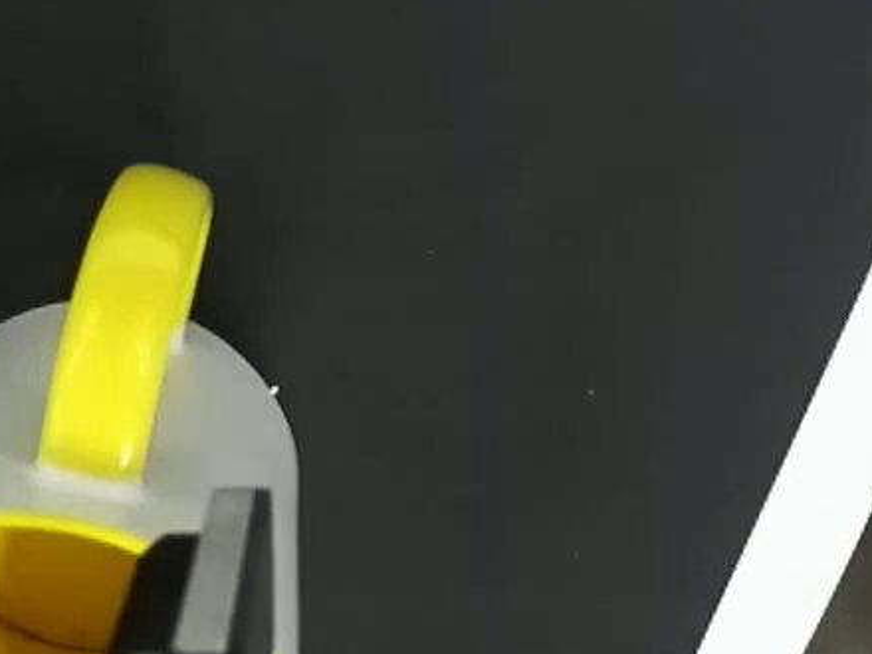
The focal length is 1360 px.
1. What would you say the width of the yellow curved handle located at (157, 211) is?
0.016 metres
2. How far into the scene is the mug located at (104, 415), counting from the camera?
0.196 metres
